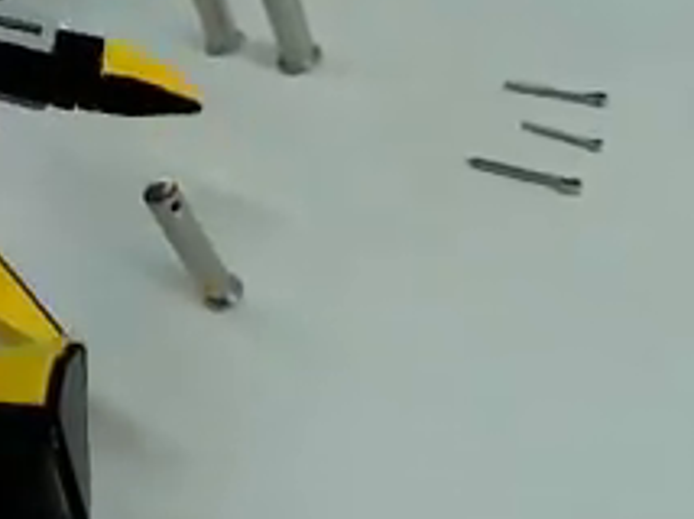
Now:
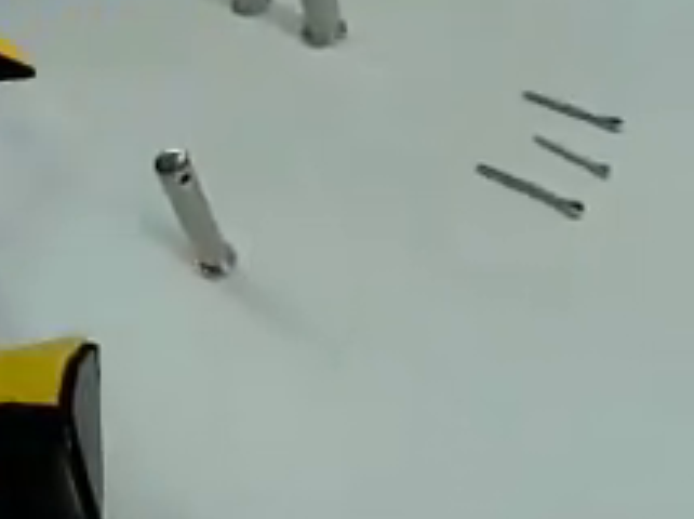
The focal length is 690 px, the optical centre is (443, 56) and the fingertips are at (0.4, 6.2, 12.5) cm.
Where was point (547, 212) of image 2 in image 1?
[542, 193]
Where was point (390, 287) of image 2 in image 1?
[394, 291]
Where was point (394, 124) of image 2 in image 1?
[379, 135]
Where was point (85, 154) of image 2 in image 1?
[79, 201]
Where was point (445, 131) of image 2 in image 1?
[433, 133]
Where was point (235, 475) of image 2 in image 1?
[257, 494]
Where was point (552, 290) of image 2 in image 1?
[551, 271]
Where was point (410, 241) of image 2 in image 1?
[409, 244]
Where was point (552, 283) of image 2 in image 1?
[550, 264]
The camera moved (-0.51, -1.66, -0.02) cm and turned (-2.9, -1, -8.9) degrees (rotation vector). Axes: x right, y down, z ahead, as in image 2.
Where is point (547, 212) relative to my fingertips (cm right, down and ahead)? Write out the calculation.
In image 1: (542, 193)
Lens distortion: small
Corrected for the turn = (542, 193) rotated by (2.9, 1, 8.9) degrees = (534, 172)
Disparity in y = 172 - 212 = -40 px
Pixels from centre = 172 - 56 = 116 px
Depth = (focal length * move down - pixels from centre * move ahead) / disparity = (690 * (-1.66) - 116 * (-0.02)) / (-40) = (-1145.4 - (-2.32)) / (-40) = -1143.08 / (-40) = 28.6 cm
Right of the camera ~ 4.5 cm
Down from the camera ~ 6.7 cm
Offset = (right, down, depth) - fingertips = (4.5, 6.7, 28.6) - (0.4, 6.2, 12.5) = (4.1, 0.5, 16.1) cm
Would closing now pinch that exact spot? no
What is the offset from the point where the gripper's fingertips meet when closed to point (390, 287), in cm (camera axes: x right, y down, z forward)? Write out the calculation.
In image 1: (394, 291)
Lens distortion: small
Corrected for the turn = (394, 291) rotated by (2.9, 1, 8.9) degrees = (374, 243)
Disparity in y = 243 - 287 = -44 px
Pixels from centre = 243 - 56 = 187 px
Depth = (focal length * move down - pixels from centre * move ahead) / disparity = (690 * (-1.66) - 187 * (-0.02)) / (-44) = (-1145.4 - (-3.74)) / (-44) = -1141.66 / (-44) = 25.9 cm
Right of the camera ~ -2.1 cm
Down from the camera ~ 9.0 cm
Offset = (right, down, depth) - fingertips = (-2.1, 9.0, 25.9) - (0.4, 6.2, 12.5) = (-2.5, 2.8, 13.4) cm
Would closing now pinch that exact spot? no
